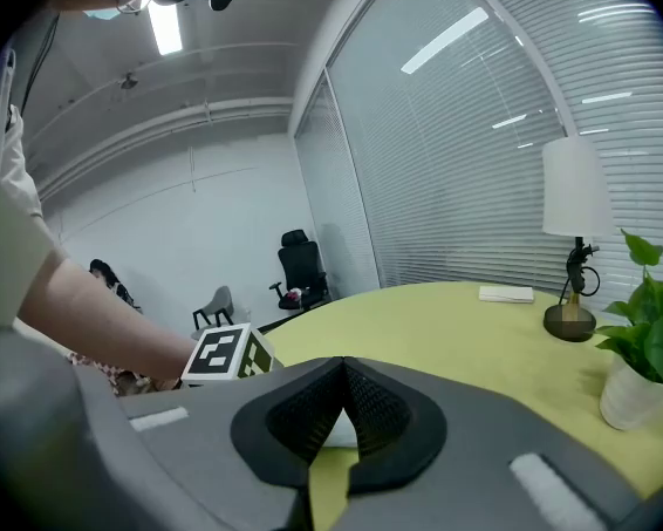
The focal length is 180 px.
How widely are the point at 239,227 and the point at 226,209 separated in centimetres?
28.9

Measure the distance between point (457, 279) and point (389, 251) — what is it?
0.453m

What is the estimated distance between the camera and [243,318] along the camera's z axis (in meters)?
2.167

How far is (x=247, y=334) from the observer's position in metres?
0.163

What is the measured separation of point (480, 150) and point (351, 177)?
34.19 inches

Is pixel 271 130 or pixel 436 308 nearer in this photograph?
pixel 436 308

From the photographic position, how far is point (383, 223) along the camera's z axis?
3.368 ft

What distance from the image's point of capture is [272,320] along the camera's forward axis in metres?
2.298

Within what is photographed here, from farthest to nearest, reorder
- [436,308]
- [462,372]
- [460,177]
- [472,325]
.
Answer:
[460,177] → [436,308] → [472,325] → [462,372]

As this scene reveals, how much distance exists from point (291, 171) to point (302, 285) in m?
1.523

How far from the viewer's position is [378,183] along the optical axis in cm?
95.7

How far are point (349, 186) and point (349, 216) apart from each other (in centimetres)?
22.8

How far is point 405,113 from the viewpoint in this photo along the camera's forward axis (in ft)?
2.050

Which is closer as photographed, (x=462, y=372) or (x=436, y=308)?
(x=462, y=372)

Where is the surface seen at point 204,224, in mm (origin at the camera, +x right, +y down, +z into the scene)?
(-1574, -501, 1928)

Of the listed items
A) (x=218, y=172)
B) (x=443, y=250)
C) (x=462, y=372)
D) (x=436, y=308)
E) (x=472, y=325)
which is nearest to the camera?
(x=462, y=372)

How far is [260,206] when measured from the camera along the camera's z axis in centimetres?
213.9

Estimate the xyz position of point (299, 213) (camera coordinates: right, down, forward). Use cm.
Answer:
(-43.2, -68.2, 229.0)

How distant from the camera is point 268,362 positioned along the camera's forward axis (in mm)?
179

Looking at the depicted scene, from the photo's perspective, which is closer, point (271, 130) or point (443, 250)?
point (443, 250)

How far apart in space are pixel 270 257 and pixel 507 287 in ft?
7.463

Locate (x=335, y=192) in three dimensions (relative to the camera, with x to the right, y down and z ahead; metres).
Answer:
(0.030, -0.629, 1.467)

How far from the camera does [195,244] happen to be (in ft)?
6.248
